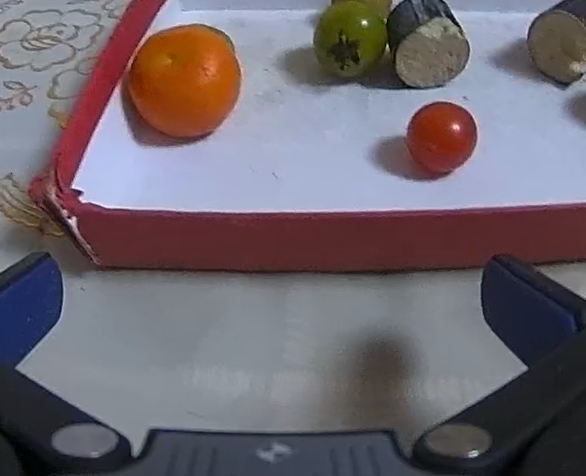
What's the distance from my viewpoint to the spot at column 272, row 333?
[A] 18.5 cm
[B] 2.0 cm
[C] 4.1 cm
[D] 8.8 cm
Answer:
[A] 18.5 cm
Not the pixel distance, the real one: how far is the spot at column 328, row 163 from the spot at column 495, row 92?
[A] 39.2 cm
[B] 9.1 cm
[C] 18.8 cm
Answer:
[B] 9.1 cm
Compare the depth of the spot at column 192, row 313 and the spot at column 495, row 92; which is closer to the camera?
[A] the spot at column 192, row 313
[B] the spot at column 495, row 92
Answer:
[A] the spot at column 192, row 313
is the spot at column 184, row 126 more distant from the lens than the spot at column 119, row 327
[A] No
[B] Yes
Answer:
[B] Yes
What's the distance from my viewpoint to the spot at column 28, row 113?
[A] 26.4 cm
[B] 12.7 cm
Answer:
[A] 26.4 cm
